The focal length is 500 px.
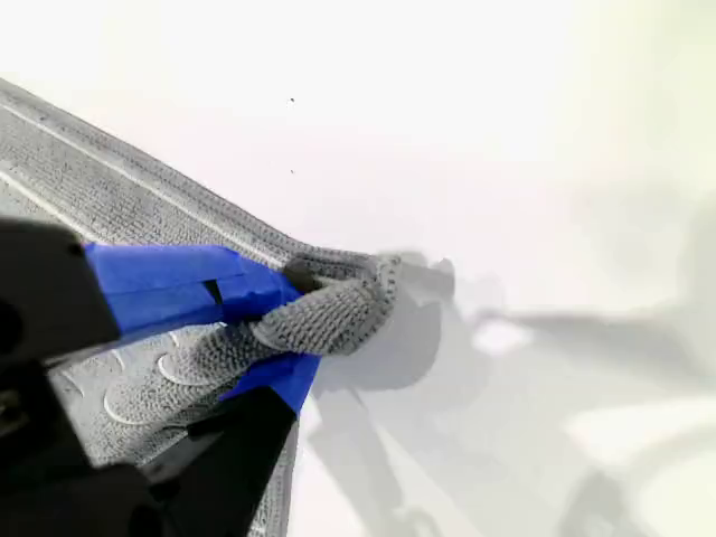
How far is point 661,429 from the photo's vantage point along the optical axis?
0.381 ft

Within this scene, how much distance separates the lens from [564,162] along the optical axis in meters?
0.114

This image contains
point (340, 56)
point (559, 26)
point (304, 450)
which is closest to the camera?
point (559, 26)

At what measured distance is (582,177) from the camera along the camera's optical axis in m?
0.113

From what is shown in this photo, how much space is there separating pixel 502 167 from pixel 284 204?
0.060 metres

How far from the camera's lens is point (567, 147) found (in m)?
0.113

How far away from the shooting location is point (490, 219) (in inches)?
4.82

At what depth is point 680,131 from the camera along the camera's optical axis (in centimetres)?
10.4

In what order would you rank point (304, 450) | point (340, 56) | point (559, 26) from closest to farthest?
point (559, 26), point (340, 56), point (304, 450)

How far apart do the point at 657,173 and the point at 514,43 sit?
42 millimetres

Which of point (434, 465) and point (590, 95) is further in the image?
point (434, 465)

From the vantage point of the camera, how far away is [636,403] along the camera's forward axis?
0.384 ft

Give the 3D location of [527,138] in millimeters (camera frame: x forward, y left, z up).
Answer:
(116, -38, 30)

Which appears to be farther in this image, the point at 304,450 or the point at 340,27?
the point at 304,450

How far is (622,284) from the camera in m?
0.114

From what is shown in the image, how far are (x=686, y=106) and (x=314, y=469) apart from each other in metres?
0.135

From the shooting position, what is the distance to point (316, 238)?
141mm

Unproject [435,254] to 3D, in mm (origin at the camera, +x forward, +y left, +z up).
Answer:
(129, -19, 3)

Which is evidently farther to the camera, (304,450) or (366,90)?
(304,450)

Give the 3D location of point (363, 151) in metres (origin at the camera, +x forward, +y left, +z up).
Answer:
(0.132, 0.000, 0.030)

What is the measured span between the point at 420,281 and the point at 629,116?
0.196 feet

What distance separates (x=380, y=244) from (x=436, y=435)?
0.054 m

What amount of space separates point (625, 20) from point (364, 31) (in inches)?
2.32
